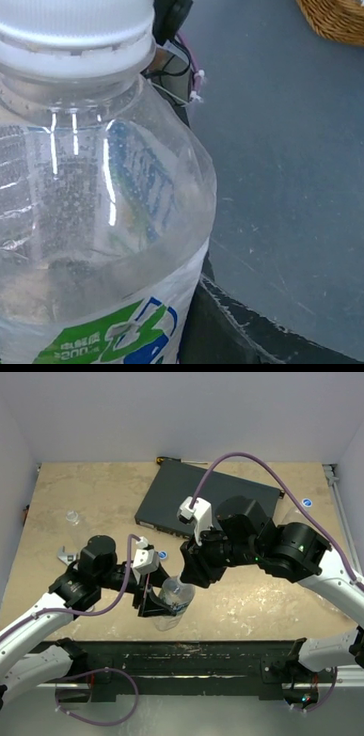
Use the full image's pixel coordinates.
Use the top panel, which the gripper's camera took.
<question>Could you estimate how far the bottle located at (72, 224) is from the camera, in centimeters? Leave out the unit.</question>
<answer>8.5</answer>
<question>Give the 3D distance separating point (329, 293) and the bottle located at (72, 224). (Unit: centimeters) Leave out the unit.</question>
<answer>43.6</answer>
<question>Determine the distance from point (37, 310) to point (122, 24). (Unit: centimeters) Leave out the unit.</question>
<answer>5.5</answer>
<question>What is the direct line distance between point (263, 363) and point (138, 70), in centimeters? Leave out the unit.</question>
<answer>5.5</answer>
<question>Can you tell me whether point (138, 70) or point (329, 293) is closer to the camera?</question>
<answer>point (138, 70)</answer>
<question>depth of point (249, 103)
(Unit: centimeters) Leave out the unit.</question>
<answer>58.3</answer>
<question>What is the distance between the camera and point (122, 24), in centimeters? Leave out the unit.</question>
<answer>7.6</answer>
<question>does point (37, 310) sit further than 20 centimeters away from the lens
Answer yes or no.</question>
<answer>no</answer>
